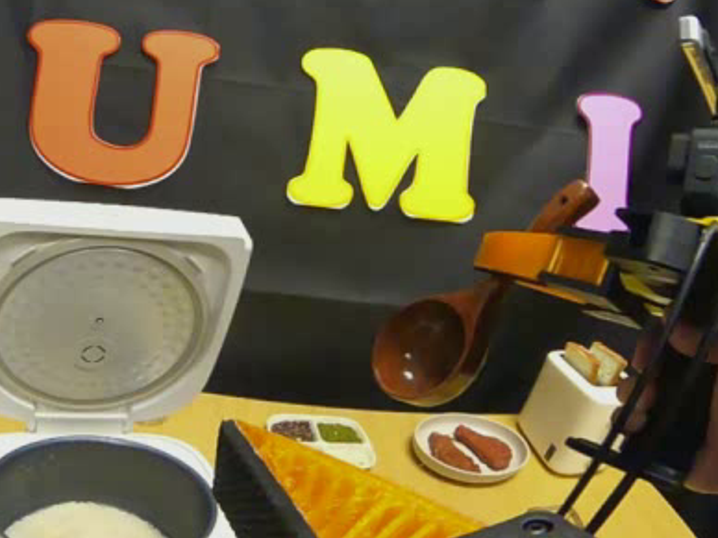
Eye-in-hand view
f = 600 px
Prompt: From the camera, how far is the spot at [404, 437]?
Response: In camera coordinates, the spot at [404, 437] has a depth of 0.857 m.

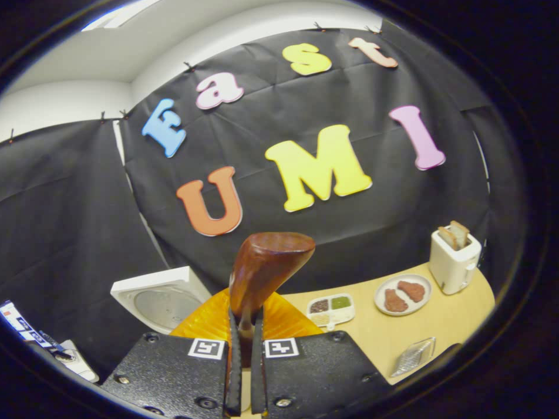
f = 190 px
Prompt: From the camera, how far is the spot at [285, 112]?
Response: In camera coordinates, the spot at [285, 112] has a depth of 0.700 m.

